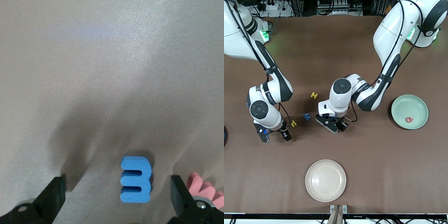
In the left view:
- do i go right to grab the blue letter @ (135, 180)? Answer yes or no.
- yes
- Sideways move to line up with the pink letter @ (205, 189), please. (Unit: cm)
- right: 7.1 centimeters
